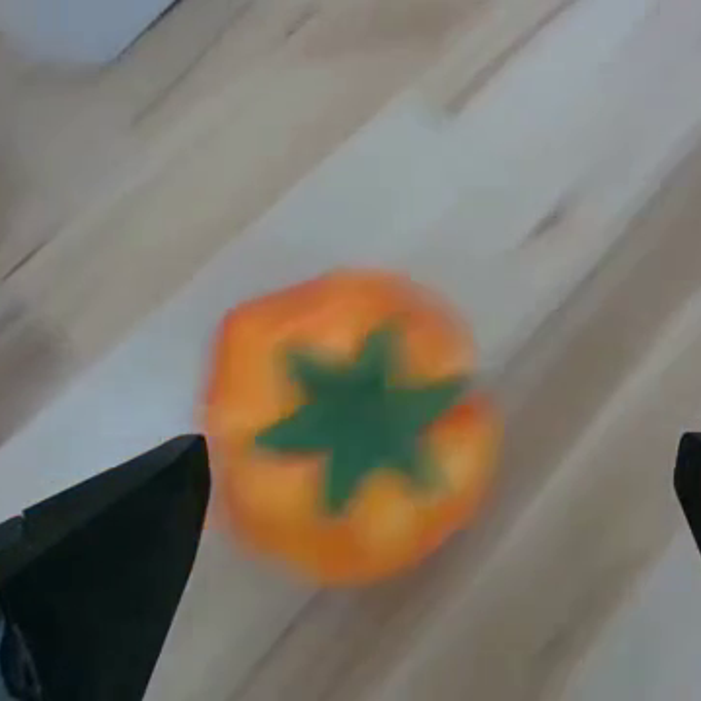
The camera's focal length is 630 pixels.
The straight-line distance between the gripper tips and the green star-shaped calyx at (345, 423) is 1.6 in.
